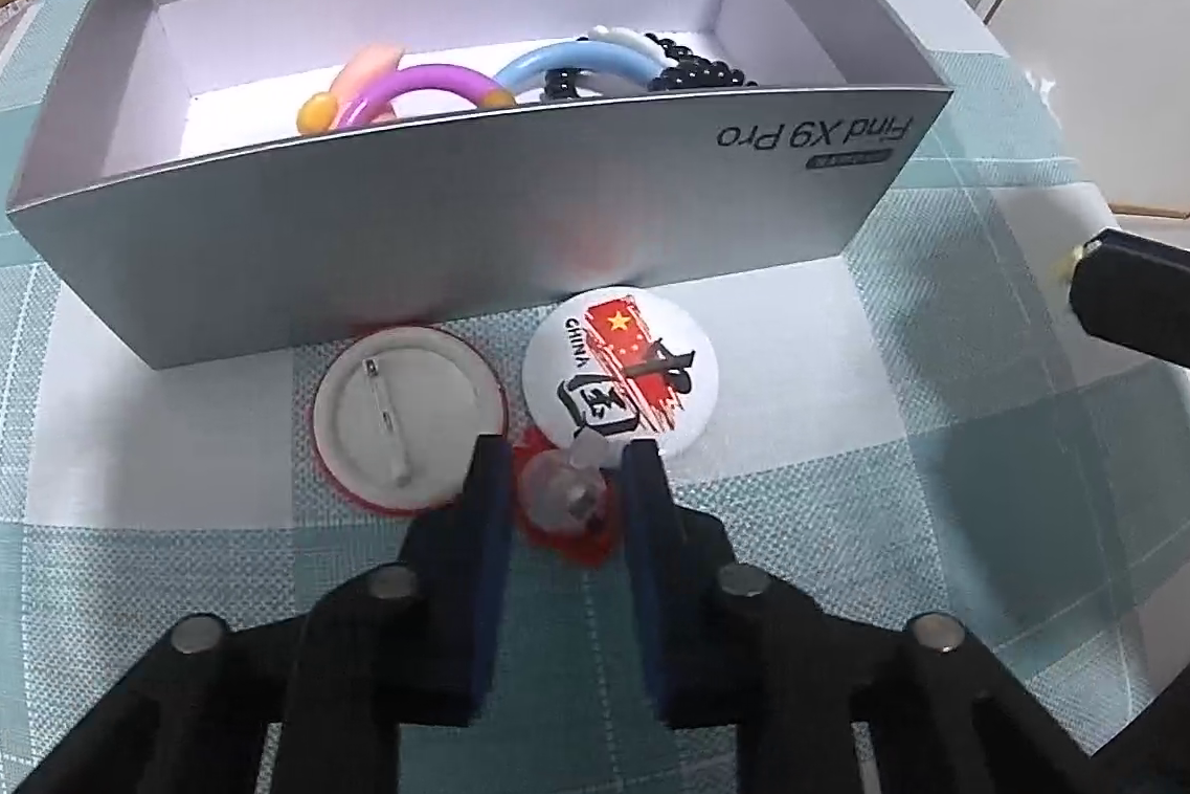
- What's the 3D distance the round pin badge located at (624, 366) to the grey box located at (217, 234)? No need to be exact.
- Best guess: 8 cm.
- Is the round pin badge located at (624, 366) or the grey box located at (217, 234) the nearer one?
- Going with the grey box.
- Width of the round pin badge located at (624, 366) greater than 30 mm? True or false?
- true
